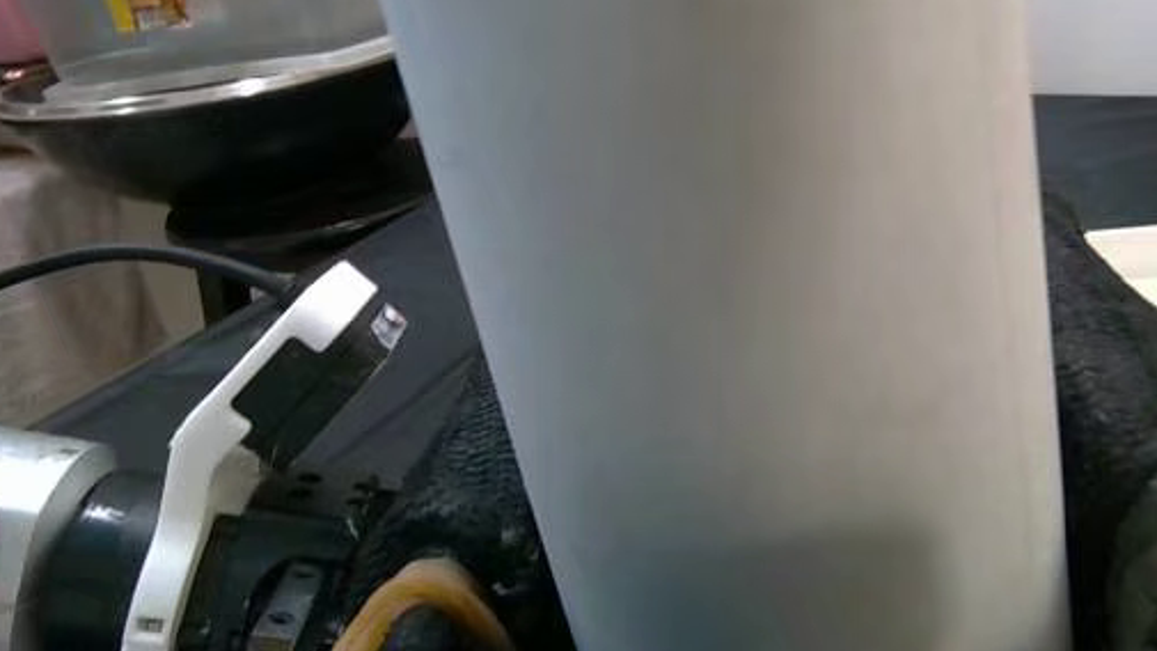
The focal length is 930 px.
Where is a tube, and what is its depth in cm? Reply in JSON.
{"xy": [702, 202], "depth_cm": 5.6}
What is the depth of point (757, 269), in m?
0.057
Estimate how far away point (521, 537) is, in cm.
6.3
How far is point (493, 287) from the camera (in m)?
0.061
